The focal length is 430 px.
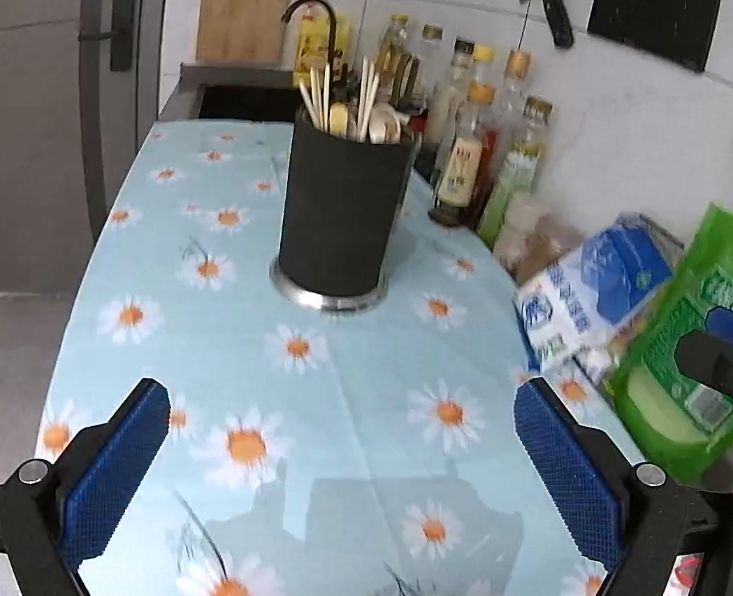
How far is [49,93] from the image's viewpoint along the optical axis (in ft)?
3.165

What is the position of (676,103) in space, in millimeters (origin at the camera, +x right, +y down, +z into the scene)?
(314, -184, 315)

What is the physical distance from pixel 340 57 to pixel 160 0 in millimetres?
574

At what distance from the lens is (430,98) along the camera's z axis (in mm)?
670

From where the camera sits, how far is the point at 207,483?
0.240m

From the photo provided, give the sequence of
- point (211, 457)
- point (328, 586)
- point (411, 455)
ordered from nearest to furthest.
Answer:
1. point (328, 586)
2. point (211, 457)
3. point (411, 455)

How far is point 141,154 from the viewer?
0.597m

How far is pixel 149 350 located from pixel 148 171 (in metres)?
0.362

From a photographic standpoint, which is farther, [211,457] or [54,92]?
[54,92]

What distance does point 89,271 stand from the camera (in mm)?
363

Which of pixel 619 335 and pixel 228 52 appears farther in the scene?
pixel 228 52

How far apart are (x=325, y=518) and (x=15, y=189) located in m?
1.557

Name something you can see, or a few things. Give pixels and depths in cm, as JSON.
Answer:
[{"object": "daisy-print tablecloth", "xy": [344, 426], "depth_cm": 30.0}, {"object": "utensil holder", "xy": [340, 216], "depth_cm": 34.6}]

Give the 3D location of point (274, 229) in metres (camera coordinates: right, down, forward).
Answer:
(-0.107, -0.078, 0.489)

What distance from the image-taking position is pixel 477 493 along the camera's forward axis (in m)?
0.273

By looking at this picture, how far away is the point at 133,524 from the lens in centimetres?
20.3

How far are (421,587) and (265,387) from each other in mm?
181

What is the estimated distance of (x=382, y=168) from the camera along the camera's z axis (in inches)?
12.80
